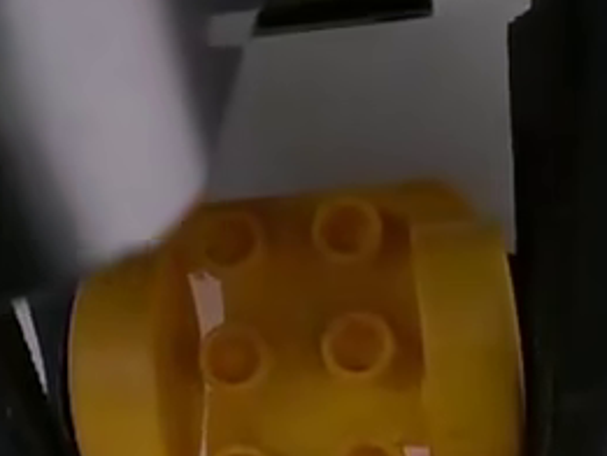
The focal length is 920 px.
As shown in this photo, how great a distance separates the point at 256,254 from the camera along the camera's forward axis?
0.12m

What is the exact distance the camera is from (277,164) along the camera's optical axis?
0.507ft

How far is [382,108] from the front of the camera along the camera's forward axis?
156mm

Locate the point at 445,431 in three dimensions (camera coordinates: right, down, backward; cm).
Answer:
(1.7, 2.4, -10.6)

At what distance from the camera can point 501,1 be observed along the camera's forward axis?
0.16 metres

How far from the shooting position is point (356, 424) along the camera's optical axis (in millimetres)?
111

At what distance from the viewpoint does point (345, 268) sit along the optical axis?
0.12m

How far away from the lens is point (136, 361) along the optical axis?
0.11 metres

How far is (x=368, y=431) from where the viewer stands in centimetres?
11.1

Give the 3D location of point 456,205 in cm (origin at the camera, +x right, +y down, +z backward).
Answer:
(2.0, -0.3, -12.0)

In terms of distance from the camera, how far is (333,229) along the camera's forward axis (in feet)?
0.39

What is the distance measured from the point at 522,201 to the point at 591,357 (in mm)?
34

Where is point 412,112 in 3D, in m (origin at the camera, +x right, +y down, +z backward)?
(0.018, -0.019, -0.155)
